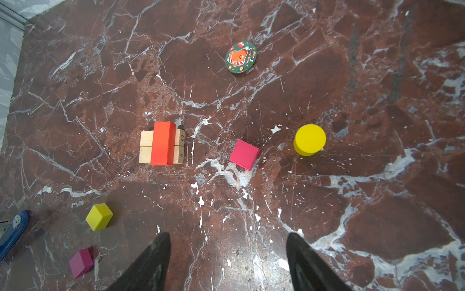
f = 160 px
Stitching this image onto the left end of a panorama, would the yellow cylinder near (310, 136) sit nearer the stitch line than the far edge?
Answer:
yes
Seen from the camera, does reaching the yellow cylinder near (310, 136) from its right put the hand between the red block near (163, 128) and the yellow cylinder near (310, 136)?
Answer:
no
